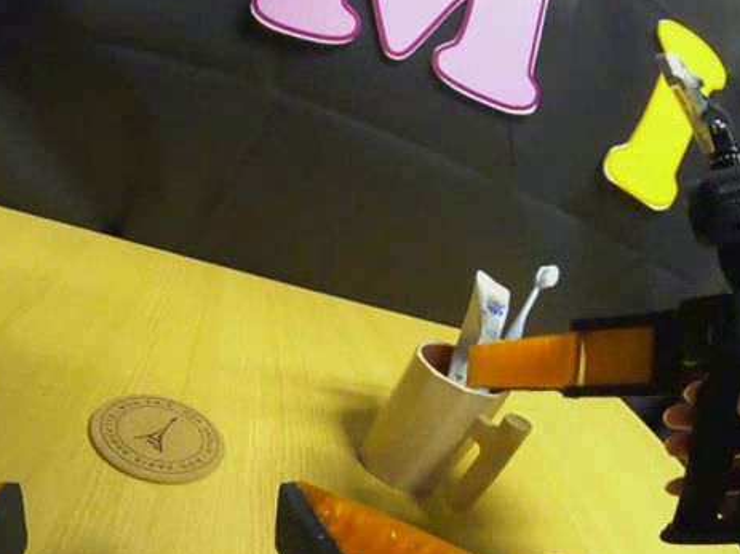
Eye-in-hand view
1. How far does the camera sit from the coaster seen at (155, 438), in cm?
Roughly 30.3 centimetres from the viewpoint.
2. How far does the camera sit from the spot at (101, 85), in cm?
Roughly 47.5 centimetres from the viewpoint.
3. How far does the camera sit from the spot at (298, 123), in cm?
Roughly 55.6 centimetres from the viewpoint.
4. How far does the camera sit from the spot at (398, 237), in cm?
Roughly 65.6 centimetres from the viewpoint.
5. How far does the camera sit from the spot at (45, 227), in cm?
Roughly 53.8 centimetres from the viewpoint.
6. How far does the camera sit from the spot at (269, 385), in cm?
Roughly 42.9 centimetres from the viewpoint.
